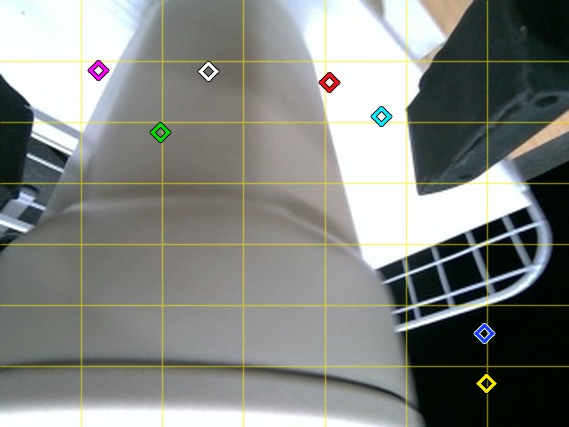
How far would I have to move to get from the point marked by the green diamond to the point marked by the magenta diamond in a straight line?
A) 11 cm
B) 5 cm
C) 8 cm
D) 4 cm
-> A
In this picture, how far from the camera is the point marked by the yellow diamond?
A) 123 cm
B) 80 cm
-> A
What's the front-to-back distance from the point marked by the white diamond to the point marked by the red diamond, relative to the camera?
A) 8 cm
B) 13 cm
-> A
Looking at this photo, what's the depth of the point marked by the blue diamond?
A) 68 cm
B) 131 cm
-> B
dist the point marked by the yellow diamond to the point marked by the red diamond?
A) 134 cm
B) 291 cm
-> A
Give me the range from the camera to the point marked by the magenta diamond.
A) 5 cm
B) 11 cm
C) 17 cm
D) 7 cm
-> C
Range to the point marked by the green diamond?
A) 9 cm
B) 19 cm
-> A
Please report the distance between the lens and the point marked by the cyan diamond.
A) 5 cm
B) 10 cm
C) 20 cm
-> C
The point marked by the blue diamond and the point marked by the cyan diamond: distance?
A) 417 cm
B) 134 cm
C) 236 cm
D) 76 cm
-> B
